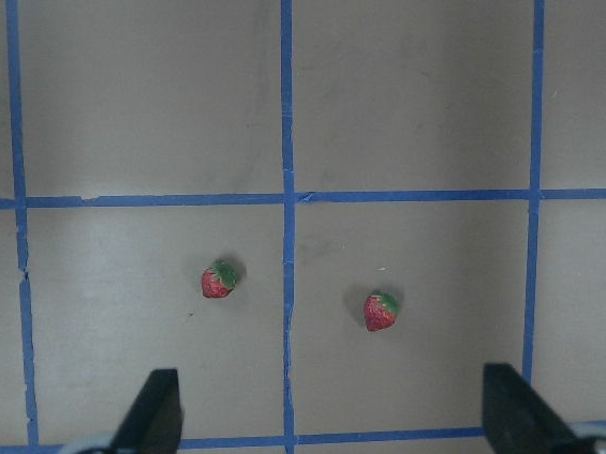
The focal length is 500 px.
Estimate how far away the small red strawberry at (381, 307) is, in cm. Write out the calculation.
True span ≈ 3.3 cm
Edge pixels: (381, 292), (381, 329)
Span in the image = 329 - 292 = 37 px
Distance from the camera = focal length × true span / span in the image = 500 × 3.3 / 37 = 44.6 cm
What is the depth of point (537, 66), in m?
0.471
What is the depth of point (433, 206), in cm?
47.5
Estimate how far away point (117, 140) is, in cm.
45.3
